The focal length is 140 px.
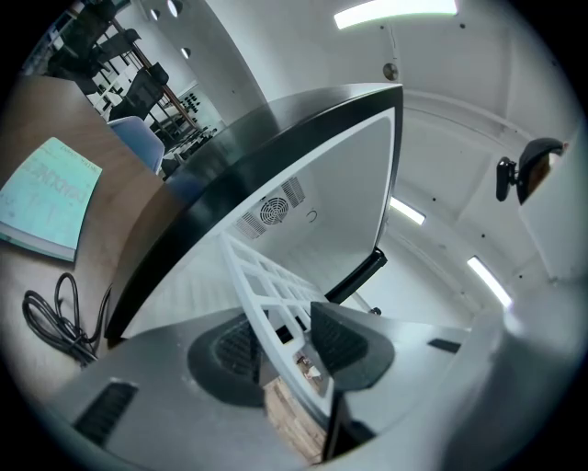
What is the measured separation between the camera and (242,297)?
3.28 inches

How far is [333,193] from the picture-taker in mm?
331

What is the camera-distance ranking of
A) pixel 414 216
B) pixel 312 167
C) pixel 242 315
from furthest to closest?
pixel 414 216 > pixel 312 167 > pixel 242 315

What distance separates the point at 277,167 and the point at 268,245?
0.356 meters

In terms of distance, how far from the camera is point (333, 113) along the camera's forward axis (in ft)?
0.251

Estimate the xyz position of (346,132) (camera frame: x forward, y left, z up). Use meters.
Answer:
(0.092, -0.042, 0.081)

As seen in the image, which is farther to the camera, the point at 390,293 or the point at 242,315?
the point at 390,293

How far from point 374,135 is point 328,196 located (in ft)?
0.768

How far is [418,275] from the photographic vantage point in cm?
235.0

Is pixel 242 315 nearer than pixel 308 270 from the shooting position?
Yes

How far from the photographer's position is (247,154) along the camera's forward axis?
71 millimetres

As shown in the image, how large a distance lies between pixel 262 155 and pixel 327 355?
5.68 inches

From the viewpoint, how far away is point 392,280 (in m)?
2.581

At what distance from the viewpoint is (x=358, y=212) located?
295mm

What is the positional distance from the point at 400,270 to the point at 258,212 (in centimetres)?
342.6

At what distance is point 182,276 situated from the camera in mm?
245

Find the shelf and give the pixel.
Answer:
(266, 285)

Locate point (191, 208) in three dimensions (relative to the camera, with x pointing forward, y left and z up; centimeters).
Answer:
(7.0, 5.9, 1.6)

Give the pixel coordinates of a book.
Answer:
[50,197]

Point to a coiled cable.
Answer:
(60,317)
